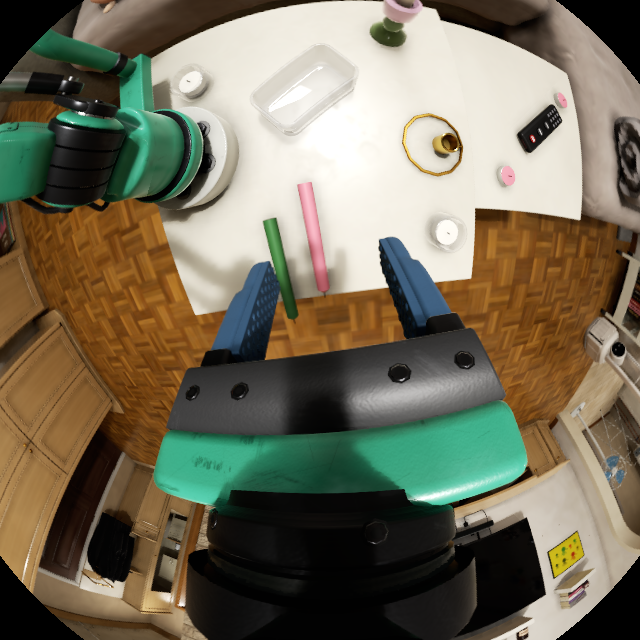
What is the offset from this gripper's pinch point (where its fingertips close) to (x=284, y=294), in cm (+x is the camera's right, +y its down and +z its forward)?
(-5.6, -0.9, 23.1)

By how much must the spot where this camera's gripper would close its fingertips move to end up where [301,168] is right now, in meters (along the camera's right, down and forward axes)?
(-0.028, -0.171, 0.153)

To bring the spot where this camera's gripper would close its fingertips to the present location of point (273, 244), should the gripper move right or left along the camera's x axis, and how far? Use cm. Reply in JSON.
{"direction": "left", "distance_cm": 6.6}

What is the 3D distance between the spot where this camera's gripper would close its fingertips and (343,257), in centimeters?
22.9

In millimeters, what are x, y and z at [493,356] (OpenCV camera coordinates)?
(911, 192, 1020)

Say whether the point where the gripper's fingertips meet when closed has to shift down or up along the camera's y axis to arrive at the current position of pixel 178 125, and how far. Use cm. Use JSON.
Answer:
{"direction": "up", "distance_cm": 16.6}

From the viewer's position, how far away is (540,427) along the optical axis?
4.432ft

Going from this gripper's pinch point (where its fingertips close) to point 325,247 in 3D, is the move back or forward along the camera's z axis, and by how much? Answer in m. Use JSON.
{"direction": "forward", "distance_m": 0.212}

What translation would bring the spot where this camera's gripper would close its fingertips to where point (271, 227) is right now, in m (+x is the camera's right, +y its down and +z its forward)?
(-0.067, -0.094, 0.179)

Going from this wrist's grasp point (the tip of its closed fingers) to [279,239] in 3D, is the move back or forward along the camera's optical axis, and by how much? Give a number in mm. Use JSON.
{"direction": "forward", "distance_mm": 192}

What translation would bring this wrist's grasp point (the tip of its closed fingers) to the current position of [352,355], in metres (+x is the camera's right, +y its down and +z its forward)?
(0.004, 0.036, -0.066)

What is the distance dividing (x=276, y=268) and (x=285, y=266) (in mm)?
13

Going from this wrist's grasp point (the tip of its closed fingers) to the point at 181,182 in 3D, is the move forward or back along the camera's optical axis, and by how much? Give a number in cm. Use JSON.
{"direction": "forward", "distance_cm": 7.4}

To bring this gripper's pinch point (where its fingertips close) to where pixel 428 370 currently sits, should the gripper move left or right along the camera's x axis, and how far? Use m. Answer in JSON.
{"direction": "right", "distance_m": 0.018}

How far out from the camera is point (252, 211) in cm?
30.2

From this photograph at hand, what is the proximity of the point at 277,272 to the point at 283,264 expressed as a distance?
0.01 metres

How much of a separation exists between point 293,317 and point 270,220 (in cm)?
15.1

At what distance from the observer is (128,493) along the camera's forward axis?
1731 mm

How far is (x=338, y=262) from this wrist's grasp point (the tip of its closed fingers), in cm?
23.1

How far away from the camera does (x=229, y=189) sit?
0.28 m
